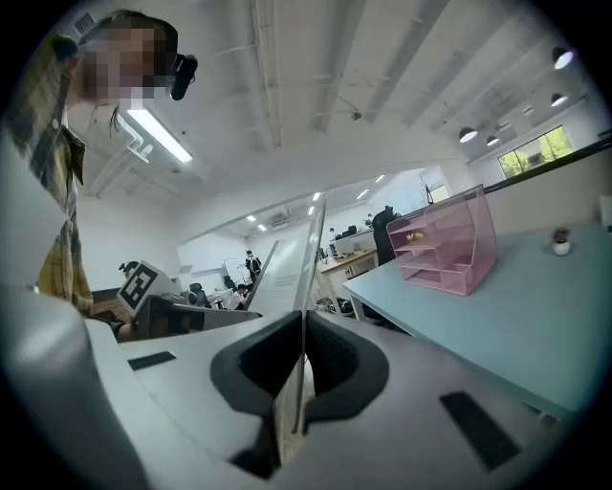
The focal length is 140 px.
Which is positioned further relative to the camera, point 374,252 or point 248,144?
point 248,144

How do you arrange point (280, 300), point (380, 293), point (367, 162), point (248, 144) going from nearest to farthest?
point (280, 300) → point (380, 293) → point (248, 144) → point (367, 162)

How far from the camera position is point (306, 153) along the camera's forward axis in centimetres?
289.4

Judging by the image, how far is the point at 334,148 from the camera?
2.96 meters

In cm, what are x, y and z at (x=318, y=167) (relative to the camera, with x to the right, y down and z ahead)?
(27.0, -158.6, 293.7)

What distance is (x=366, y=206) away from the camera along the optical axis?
574.7cm

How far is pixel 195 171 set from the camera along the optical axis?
230.3 centimetres

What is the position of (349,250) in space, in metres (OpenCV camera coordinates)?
(0.633, 0.138, 2.071)

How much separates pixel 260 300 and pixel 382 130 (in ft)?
15.28

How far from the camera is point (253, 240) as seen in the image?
5762mm

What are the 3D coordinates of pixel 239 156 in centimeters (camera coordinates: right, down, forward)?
(-145.3, -183.3, 271.2)

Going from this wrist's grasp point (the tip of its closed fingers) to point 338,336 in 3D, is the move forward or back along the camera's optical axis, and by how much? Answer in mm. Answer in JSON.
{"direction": "back", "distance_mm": 36}

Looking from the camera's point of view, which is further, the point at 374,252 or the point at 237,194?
the point at 237,194

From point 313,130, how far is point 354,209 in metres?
3.58

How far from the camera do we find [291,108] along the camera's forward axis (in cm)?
212.7

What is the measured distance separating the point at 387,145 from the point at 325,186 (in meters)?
2.14

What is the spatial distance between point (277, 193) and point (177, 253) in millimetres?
2628

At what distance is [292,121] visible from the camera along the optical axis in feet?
7.89

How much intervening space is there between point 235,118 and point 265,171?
1.19 metres

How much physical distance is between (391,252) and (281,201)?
229.7 centimetres

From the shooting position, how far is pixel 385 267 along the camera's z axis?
89.3 centimetres

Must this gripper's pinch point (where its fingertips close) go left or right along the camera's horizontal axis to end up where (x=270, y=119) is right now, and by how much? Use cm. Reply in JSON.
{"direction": "left", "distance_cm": 61.2}

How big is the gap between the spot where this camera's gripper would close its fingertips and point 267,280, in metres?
0.08

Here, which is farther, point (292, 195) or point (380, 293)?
point (292, 195)

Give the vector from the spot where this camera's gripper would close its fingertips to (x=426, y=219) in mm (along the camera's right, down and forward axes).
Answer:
(396, -122, 278)

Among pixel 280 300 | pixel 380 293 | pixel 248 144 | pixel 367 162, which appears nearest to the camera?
pixel 280 300

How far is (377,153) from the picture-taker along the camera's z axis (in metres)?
3.06
